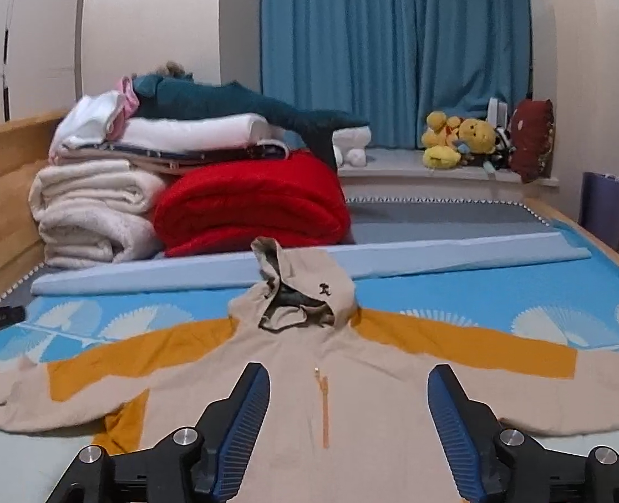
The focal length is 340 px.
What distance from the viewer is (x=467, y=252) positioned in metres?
0.86

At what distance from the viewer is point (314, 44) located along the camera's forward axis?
5.660 ft

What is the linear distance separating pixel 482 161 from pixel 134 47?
1.67 m

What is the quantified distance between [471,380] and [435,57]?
1894mm

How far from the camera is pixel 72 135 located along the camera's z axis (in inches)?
35.96

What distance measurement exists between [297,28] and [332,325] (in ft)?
5.94

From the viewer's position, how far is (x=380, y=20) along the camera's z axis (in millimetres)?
1624

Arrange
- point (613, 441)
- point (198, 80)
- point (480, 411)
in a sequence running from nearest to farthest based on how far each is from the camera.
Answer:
point (480, 411)
point (613, 441)
point (198, 80)

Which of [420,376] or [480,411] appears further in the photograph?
[420,376]

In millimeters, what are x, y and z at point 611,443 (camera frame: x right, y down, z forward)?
(428, 270, 282)

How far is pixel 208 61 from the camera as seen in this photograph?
1.23m

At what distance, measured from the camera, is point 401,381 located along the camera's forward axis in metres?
0.48

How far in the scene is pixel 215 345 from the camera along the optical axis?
594 millimetres

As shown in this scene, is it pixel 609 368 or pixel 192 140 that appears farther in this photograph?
pixel 192 140

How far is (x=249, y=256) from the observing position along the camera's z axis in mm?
883

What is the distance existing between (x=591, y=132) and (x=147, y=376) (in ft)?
5.70

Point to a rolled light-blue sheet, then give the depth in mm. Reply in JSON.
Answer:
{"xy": [456, 251], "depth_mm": 865}

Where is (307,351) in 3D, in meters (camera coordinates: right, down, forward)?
(-0.006, 0.170, 0.565)
